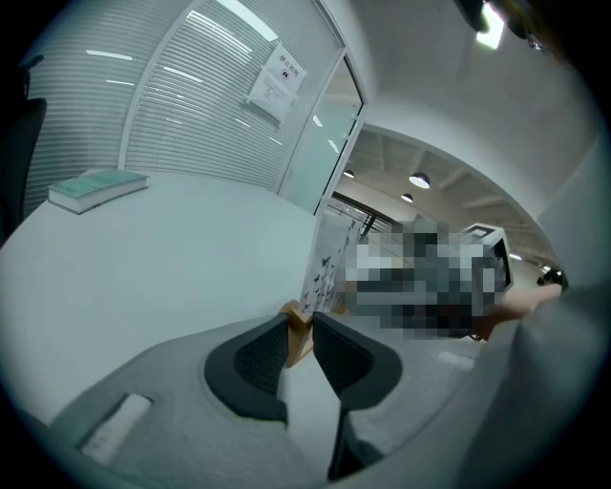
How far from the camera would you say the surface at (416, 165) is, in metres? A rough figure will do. 3.09 m
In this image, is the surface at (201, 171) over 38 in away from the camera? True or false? false
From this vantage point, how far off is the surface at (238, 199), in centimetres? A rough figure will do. 53 cm
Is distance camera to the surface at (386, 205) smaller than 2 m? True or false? false
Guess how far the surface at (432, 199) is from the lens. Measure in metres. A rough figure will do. 3.40 m
